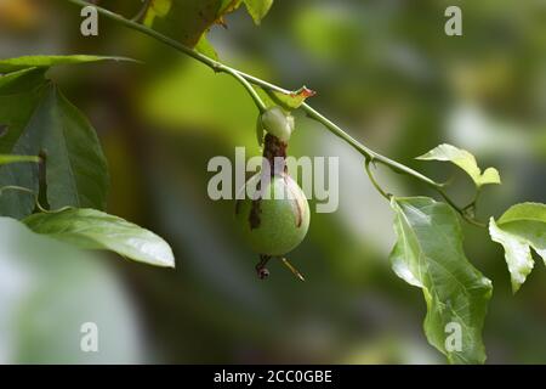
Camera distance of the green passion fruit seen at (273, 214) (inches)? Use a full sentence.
The camera's distance to the green passion fruit seen at (273, 214) comes out to 25 inches.
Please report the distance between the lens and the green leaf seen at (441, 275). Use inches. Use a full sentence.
The range from the camera to the green leaf seen at (441, 275) is 25 inches.
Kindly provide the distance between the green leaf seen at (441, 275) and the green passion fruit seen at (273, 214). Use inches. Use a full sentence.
The segment joining the green leaf seen at (441, 275) and the green passion fruit seen at (273, 214) has a length of 4 inches.
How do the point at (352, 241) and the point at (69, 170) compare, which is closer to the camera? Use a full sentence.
Of the point at (69, 170) and the point at (352, 241), the one nearer the lens is the point at (69, 170).
